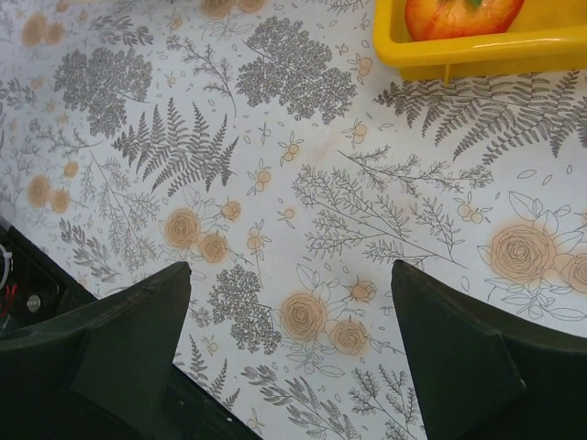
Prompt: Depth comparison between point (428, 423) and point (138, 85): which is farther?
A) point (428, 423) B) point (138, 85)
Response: B)

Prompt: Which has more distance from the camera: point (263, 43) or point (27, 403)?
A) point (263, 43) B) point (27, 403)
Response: A)

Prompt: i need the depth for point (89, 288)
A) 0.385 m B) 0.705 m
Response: A)

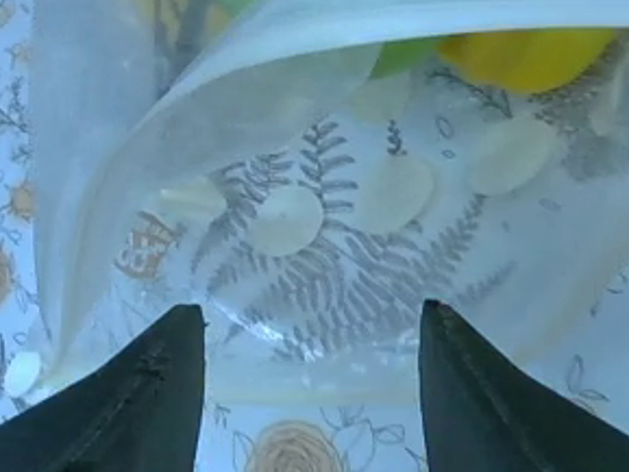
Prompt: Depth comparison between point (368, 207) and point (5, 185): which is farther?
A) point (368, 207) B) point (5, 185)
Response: B)

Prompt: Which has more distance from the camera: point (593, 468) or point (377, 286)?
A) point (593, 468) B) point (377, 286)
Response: B)

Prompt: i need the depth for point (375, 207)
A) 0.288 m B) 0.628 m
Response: A)

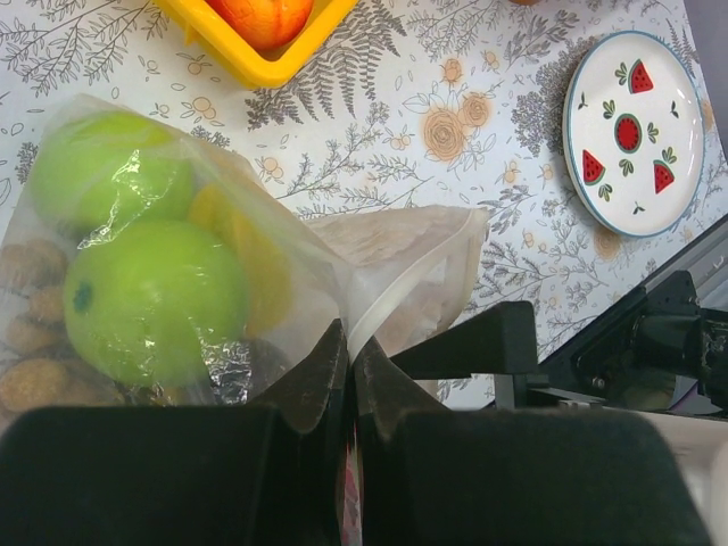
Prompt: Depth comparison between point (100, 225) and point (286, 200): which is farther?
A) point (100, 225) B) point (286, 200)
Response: B)

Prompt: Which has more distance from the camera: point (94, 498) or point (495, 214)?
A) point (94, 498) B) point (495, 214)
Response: B)

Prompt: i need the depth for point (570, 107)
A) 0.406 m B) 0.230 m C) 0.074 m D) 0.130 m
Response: A)

